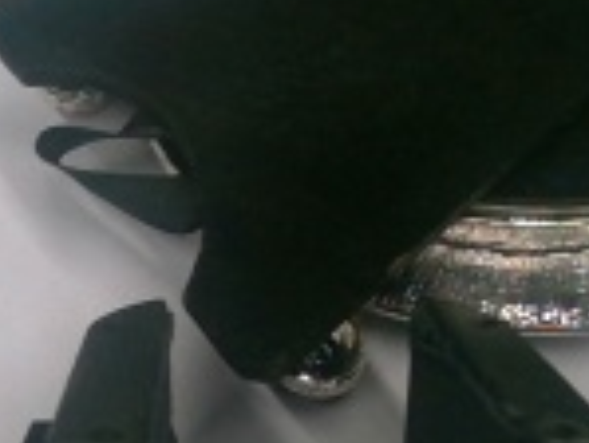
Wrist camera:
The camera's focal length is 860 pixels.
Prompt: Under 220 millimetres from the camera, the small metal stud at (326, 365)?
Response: Yes.

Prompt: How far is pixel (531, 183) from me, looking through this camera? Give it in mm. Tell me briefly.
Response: Maybe 122 millimetres.

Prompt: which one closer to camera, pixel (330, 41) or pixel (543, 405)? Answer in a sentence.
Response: Pixel (543, 405) is closer.

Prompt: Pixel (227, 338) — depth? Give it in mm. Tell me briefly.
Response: Around 108 millimetres.

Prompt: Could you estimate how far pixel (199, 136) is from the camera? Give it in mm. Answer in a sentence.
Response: Pixel (199, 136) sits about 118 millimetres away.

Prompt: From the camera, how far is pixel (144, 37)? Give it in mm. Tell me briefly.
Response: 124 millimetres from the camera.

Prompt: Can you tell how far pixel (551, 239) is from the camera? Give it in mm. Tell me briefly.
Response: 120 millimetres from the camera.

